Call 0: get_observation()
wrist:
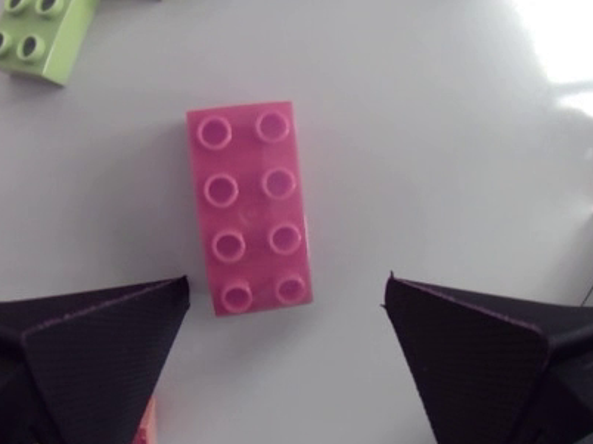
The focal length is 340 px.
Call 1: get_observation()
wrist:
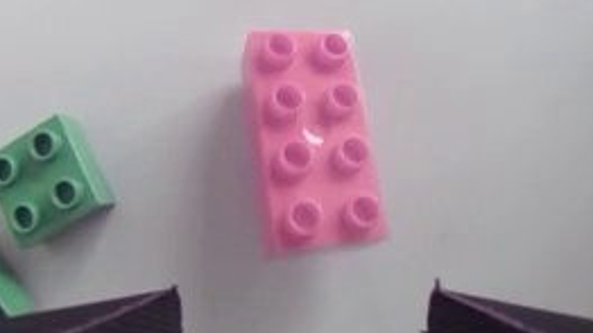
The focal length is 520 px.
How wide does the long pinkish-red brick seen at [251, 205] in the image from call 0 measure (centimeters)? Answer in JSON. {"answer_cm": 3.0}
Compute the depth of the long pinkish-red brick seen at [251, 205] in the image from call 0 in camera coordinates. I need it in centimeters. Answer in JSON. {"answer_cm": 9.4}
